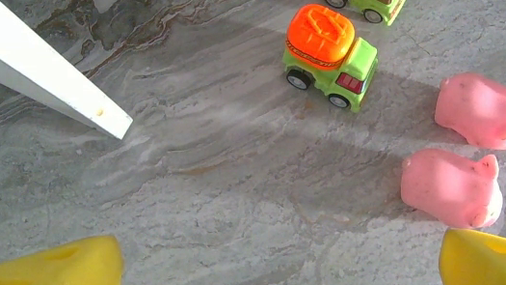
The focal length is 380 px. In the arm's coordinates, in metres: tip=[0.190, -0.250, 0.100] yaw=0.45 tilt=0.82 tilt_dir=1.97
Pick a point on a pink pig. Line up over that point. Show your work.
Pink pig: at (455, 187)
Spot straight below the gripper: (267, 255)
Gap right in the image ≈ 0.079 m
Gap up in the image ≈ 0.026 m
Image right, in the arm's axes = (cos(yaw), sin(yaw)) = (cos(0.45), sin(0.45)) = (0.900, 0.435)
Image up, in the arm's axes = (-sin(yaw), cos(yaw)) = (-0.435, 0.900)
Move = gap right * image right + gap up * image up = 0.079 * (0.900, 0.435) + 0.026 * (-0.435, 0.900) = (0.060, 0.058) m
Target = tip + move = (0.190, -0.250) + (0.060, 0.058) = (0.250, -0.192) m
Distance to move = sqrt(0.060^2 + 0.058^2) = 0.083 m
Lined up before the move (within 0.02 m)? 0.083 >= 0.02, so no
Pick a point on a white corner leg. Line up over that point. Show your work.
White corner leg: at (10, 54)
Spot straight below the gripper: (267, 255)
Gap right in the image ≈ -0.074 m
Gap up in the image ≈ 0.050 m
Image right, in the arm's axes = (cos(yaw), sin(yaw)) = (cos(0.45), sin(0.45)) = (0.900, 0.435)
Image up, in the arm's axes = (-sin(yaw), cos(yaw)) = (-0.435, 0.900)
Move = gap right * image right + gap up * image up = -0.074 * (0.900, 0.435) + 0.050 * (-0.435, 0.900) = (-0.088, 0.013) m
Target = tip + move = (0.190, -0.250) + (-0.088, 0.013) = (0.102, -0.237) m
Distance to move = sqrt((-0.088)^2 + 0.013^2) = 0.089 m
Lined up before the move (within 0.02 m)? 0.089 >= 0.02, so no
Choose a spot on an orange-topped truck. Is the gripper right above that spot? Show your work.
Orange-topped truck: at (324, 56)
Spot straight below the gripper: (267, 255)
Gap right in the image ≈ 0.024 m
Gap up in the image ≈ 0.083 m
Image right, in the arm's axes = (cos(yaw), sin(yaw)) = (cos(0.45), sin(0.45)) = (0.900, 0.435)
Image up, in the arm's axes = (-sin(yaw), cos(yaw)) = (-0.435, 0.900)
Move = gap right * image right + gap up * image up = 0.024 * (0.900, 0.435) + 0.083 * (-0.435, 0.900) = (-0.015, 0.085) m
Target = tip + move = (0.190, -0.250) + (-0.015, 0.085) = (0.175, -0.165) m
Distance to move = sqrt((-0.015)^2 + 0.085^2) = 0.086 m
Lined up (within 0.02 m)? 0.086 >= 0.02, so no
